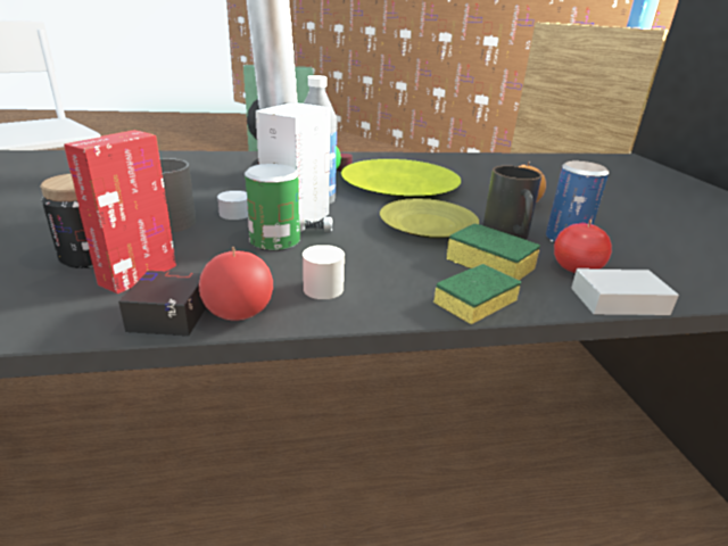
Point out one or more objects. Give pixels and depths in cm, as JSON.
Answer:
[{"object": "box", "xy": [122, 206], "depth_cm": 55.1}, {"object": "cap", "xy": [233, 205], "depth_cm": 78.5}, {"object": "mug", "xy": [512, 200], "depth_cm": 73.9}, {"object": "can", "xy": [577, 196], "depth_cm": 72.3}]

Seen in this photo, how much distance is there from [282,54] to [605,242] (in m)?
0.62

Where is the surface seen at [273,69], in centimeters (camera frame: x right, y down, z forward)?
(-16.1, -36.1, 86.0)

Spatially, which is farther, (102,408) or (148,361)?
(102,408)

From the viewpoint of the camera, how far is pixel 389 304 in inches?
23.14

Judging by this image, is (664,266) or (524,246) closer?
(524,246)

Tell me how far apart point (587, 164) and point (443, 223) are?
0.24 m

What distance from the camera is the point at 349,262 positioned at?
26.83 inches

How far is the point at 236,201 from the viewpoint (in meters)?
0.78

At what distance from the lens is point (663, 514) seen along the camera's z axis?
1069 millimetres

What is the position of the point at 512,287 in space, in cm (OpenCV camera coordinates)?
(18.0, 1.7, 58.5)

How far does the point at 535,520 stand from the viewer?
3.417 ft

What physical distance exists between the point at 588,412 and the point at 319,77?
113.2 cm

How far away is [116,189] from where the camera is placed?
1.767 ft

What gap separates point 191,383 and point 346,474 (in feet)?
1.74

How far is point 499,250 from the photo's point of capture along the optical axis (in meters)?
0.65

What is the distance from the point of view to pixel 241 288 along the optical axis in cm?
50.2
